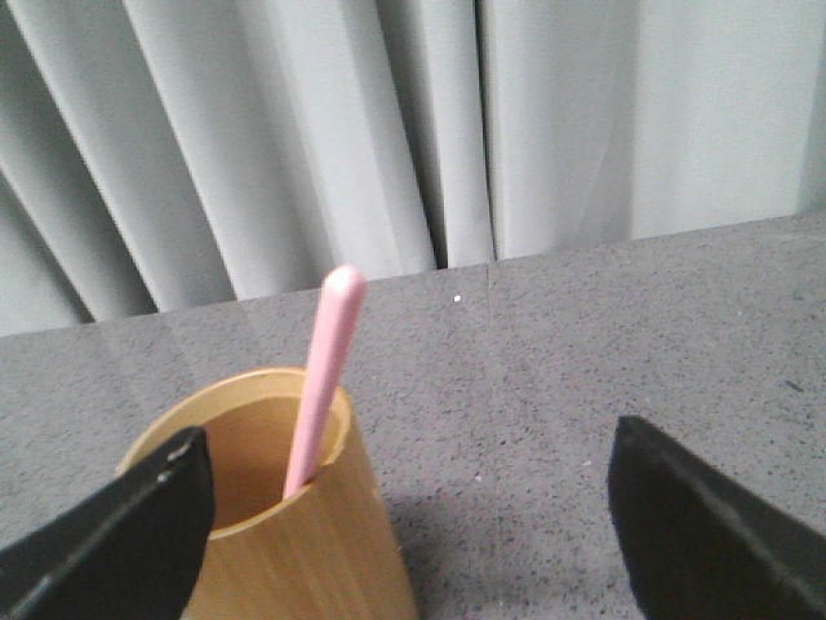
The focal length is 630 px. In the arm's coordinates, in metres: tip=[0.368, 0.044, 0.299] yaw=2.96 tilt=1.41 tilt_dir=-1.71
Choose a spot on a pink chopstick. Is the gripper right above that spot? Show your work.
Pink chopstick: pixel (342, 289)
Going straight down, the gripper lands: below the image
Error right in the image ≈ -0.011 m
Error up in the image ≈ 0.030 m
Image right, in the arm's axes = (cos(yaw), sin(yaw)) = (cos(2.96), sin(2.96)) = (-0.984, 0.181)
Image up, in the arm's axes = (-sin(yaw), cos(yaw)) = (-0.181, -0.984)
Move = error right × image right + error up × image up = -0.011 × (-0.984, 0.181) + 0.030 × (-0.181, -0.984) = (0.005, -0.032) m
Target = tip + move = (0.368, 0.044) + (0.005, -0.032) = (0.373, 0.012) m
Length of the move = √(0.005² + (-0.032)²) = 0.032 m
Lined up (within 0.02 m)? 0.032 ≥ 0.02, so no
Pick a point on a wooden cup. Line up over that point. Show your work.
Wooden cup: pixel (307, 556)
Going straight down, the gripper lands: below the image
Error right in the image ≈ -0.058 m
Error up in the image ≈ 0.047 m
Image right, in the arm's axes = (cos(yaw), sin(yaw)) = (cos(2.96), sin(2.96)) = (-0.984, 0.181)
Image up, in the arm's axes = (-sin(yaw), cos(yaw)) = (-0.181, -0.984)
Move = error right × image right + error up × image up = -0.058 × (-0.984, 0.181) + 0.047 × (-0.181, -0.984) = (0.049, -0.057) m
Target = tip + move = (0.368, 0.044) + (0.049, -0.057) = (0.417, -0.013) m
Length of the move = √(0.049² + (-0.057)²) = 0.075 m
Lined up already (within 0.02 m)? 0.075 ≥ 0.02, so no
